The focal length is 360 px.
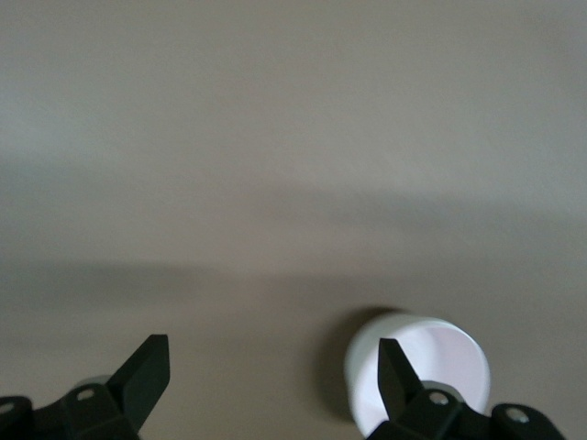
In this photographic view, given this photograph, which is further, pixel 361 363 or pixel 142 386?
pixel 361 363

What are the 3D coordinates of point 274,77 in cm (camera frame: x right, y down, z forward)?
(-1.7, -11.3, 27.3)

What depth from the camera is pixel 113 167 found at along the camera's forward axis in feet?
0.85

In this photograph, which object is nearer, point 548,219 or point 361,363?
point 361,363

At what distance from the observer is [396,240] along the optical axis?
312 mm

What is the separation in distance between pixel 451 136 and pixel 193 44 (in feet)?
0.74

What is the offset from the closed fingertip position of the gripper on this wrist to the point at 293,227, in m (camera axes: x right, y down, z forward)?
(0.008, -0.059, 0.127)

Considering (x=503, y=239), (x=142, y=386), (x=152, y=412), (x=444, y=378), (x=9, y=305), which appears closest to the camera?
(x=142, y=386)

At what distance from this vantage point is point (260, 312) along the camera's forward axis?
0.29 meters

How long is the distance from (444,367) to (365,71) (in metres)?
0.26

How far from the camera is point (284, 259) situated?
294mm

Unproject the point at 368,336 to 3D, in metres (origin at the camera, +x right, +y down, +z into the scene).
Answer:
(0.062, 0.097, 0.304)

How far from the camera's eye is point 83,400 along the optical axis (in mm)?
101

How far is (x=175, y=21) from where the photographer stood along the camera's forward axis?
25.3cm

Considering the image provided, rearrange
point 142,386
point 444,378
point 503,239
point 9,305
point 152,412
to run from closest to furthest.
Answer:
point 142,386
point 9,305
point 152,412
point 444,378
point 503,239

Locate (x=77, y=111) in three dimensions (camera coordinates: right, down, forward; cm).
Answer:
(-15.5, -8.0, 24.9)

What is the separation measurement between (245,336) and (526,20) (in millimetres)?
365

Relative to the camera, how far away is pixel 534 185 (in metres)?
0.33

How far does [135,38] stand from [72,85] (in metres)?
0.05

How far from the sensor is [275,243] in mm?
291

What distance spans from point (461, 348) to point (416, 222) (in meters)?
0.11

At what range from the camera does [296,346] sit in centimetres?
30.6

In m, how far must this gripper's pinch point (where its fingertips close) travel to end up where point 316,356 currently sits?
0.16

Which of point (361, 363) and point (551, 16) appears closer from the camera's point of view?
point (361, 363)

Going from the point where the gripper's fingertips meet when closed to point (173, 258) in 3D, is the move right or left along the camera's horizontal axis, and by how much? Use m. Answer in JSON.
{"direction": "left", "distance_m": 0.085}

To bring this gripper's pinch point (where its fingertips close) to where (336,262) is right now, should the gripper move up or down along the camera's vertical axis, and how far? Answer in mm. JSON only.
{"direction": "up", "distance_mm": 29}

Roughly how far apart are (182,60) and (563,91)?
33.7 cm
